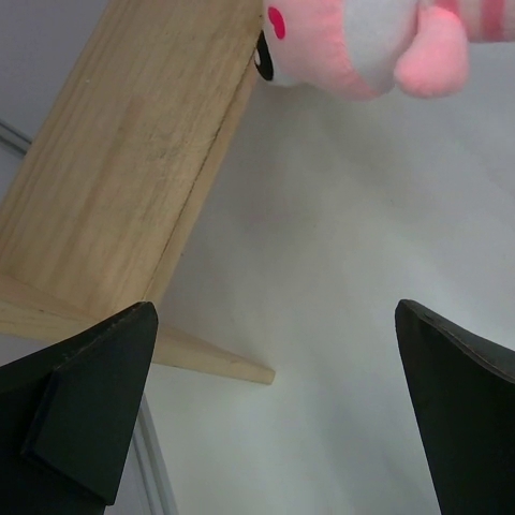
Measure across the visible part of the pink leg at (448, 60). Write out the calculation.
Actual span ≈ 2.7 cm
Edges: (411, 44), (468, 69)
Apparent span = √((468 − 411)² + (69 − 44)²) = 62 px
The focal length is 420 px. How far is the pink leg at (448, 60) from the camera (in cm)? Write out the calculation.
Depth = focal length × actual span ÷ apparent span = 420 × 2.7 ÷ 62 = 18.3 cm
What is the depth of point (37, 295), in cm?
25.4
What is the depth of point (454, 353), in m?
0.10
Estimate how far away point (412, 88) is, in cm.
17.6
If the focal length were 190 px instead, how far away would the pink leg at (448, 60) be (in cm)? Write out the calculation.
Depth = focal length × actual span ÷ apparent span = 190 × 2.7 ÷ 62 = 8.3 cm
